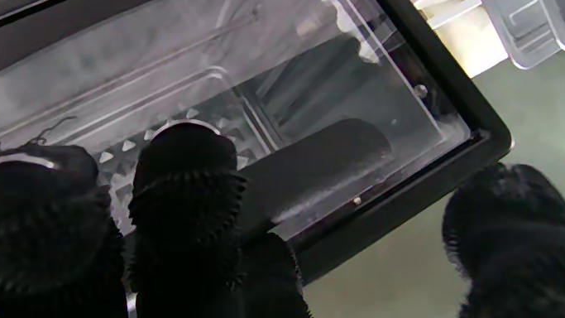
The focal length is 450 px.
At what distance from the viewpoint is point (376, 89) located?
270 millimetres

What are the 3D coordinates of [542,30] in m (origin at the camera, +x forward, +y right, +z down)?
(0.369, 0.182, -0.094)

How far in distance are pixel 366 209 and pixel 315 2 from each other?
0.128 m

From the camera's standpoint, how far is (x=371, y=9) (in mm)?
250

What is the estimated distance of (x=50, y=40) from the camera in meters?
0.196

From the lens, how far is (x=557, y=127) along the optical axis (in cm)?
90.9

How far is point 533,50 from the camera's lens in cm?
36.0

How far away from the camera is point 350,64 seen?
27.4 centimetres

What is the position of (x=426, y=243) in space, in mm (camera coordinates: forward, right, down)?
(753, 207, 124)

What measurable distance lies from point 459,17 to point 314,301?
1.849 feet

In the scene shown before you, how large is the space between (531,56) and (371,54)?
0.158 meters

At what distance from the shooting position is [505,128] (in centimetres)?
24.3

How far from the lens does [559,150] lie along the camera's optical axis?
0.896 meters

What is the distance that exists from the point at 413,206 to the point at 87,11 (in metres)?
0.176

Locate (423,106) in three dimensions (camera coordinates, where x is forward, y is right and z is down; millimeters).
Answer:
(250, 69, -27)

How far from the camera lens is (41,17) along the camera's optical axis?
0.193 meters

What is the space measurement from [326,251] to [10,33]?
172mm
